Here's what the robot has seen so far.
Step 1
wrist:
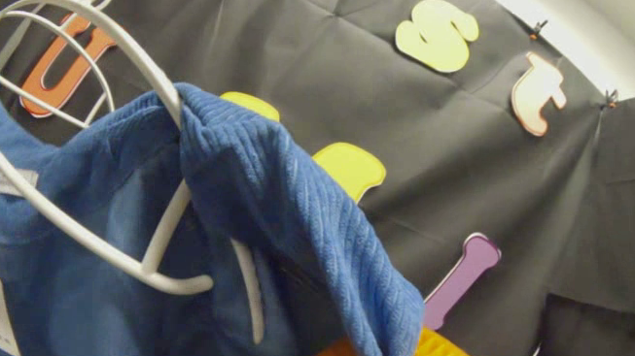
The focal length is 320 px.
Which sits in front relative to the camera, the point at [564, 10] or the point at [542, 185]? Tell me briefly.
It looks like the point at [542, 185] is nearer.
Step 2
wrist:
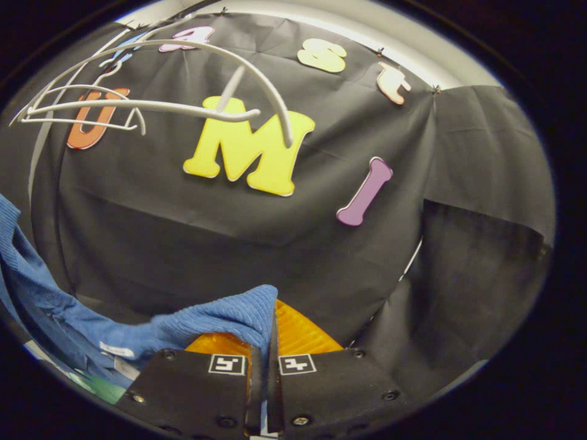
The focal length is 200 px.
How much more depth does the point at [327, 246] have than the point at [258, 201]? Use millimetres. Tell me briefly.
Roughly 96 millimetres.
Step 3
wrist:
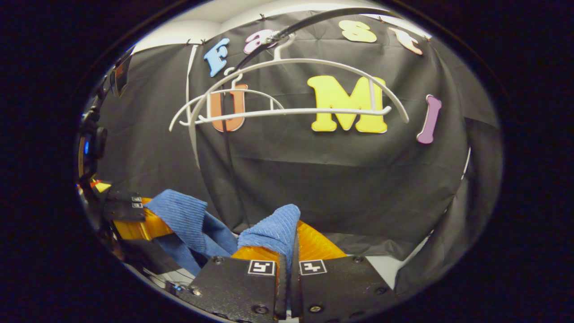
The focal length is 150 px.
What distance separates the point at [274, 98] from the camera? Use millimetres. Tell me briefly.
The point at [274, 98] sits about 609 millimetres away.
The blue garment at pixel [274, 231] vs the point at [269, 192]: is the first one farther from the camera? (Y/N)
N.
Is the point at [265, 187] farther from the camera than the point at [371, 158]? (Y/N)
Y.
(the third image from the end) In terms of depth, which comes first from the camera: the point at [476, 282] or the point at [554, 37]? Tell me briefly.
Closer: the point at [476, 282]
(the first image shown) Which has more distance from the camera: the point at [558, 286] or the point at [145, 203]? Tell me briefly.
The point at [558, 286] is farther.
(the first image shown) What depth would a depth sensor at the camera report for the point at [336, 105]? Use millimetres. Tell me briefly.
I'd say 570 millimetres.
